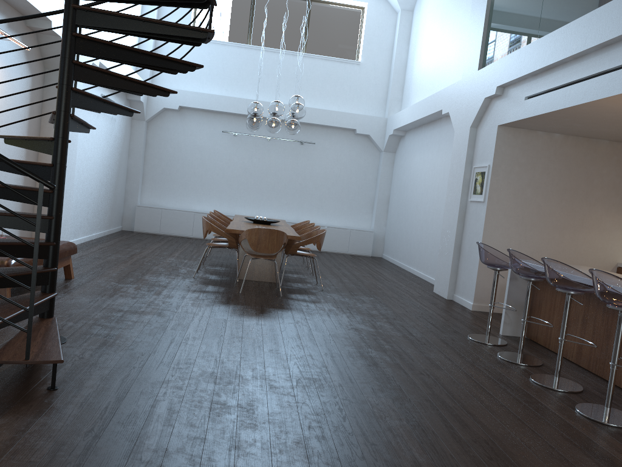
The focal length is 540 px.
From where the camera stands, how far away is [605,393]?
14.1 feet

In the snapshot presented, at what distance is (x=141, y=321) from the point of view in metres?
4.82

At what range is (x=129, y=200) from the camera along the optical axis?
40.7 ft

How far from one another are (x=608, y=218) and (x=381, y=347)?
4.49 metres

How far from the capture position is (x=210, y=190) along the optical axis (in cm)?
1289

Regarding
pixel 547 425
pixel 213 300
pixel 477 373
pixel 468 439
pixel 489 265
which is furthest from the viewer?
pixel 213 300

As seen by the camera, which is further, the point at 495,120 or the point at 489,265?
the point at 495,120

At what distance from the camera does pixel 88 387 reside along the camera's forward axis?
10.6 ft

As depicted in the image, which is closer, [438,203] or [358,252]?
[438,203]

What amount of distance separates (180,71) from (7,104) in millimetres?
2974

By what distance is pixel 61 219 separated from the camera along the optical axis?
3.91 m

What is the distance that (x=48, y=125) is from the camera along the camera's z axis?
719 centimetres

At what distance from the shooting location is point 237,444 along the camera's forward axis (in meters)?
2.72

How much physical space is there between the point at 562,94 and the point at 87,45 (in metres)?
4.65

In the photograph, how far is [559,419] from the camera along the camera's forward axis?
11.8ft

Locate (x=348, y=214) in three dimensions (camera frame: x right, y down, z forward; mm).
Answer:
(923, -458, 13312)

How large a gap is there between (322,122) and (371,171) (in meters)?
1.73

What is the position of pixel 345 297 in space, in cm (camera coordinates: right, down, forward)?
(46, 85, 717)

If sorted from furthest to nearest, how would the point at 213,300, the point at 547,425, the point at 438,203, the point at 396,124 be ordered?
the point at 396,124 > the point at 438,203 > the point at 213,300 > the point at 547,425

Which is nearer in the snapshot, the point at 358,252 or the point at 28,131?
the point at 28,131

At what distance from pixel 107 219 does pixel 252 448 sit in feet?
30.6

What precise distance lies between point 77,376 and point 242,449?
1.33 m

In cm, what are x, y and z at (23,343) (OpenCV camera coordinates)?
(-176, 68, 331)
